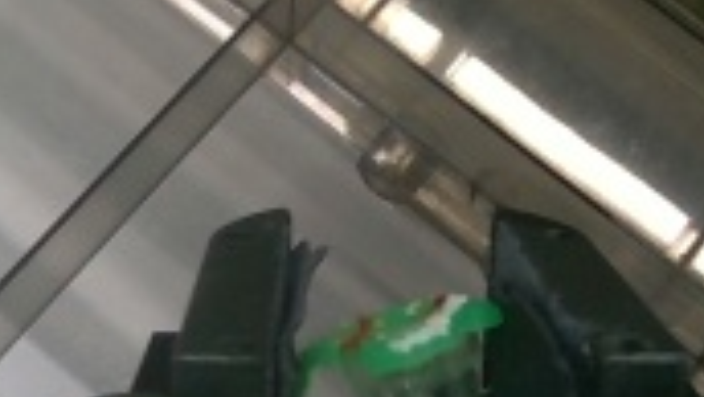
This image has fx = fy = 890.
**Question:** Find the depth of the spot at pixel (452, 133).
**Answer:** Roughly 16.5 centimeters.

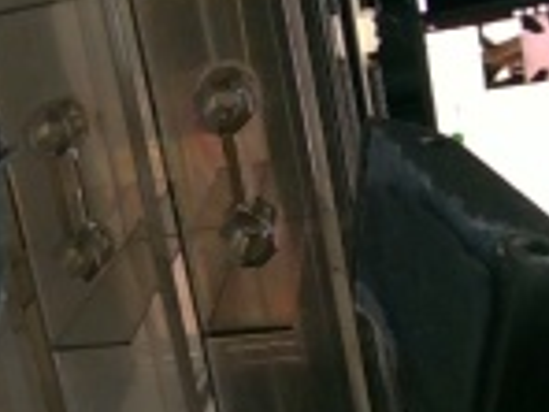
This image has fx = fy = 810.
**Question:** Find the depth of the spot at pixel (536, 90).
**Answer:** Roughly 189.6 centimeters.

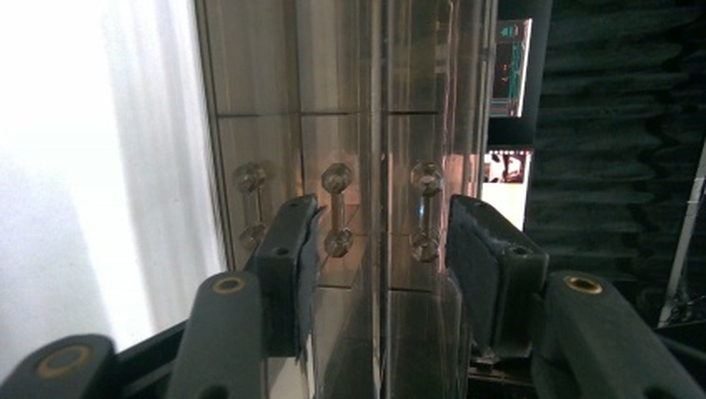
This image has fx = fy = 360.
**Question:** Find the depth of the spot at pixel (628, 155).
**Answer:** Roughly 189.2 centimeters.

